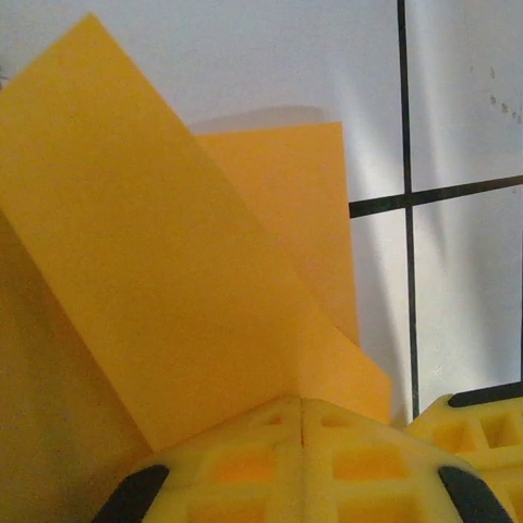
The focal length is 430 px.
**Question:** Tell me how far into the scene the orange-yellow paper @ x=203, y=327 sits, measured from the camera. Use cm.
**Answer:** approximately 7.4 centimeters

**Question:** Along its longest axis, how long is the orange-yellow paper @ x=203, y=327, in cm?
**Answer:** approximately 6.5 centimeters

**Question:** I'm curious how wide the orange-yellow paper @ x=203, y=327 is. Use cm.
**Answer:** approximately 3.5 centimeters

